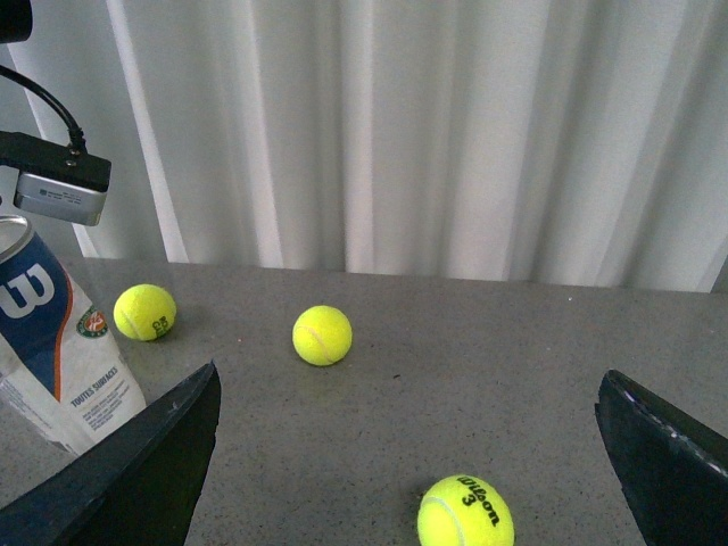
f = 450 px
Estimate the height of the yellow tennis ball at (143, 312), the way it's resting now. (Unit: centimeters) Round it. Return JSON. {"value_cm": 6}
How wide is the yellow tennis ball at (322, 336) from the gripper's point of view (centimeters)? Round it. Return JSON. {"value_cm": 7}
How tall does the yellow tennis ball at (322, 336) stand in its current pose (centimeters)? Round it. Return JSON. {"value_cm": 6}
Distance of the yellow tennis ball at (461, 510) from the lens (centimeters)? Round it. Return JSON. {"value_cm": 31}
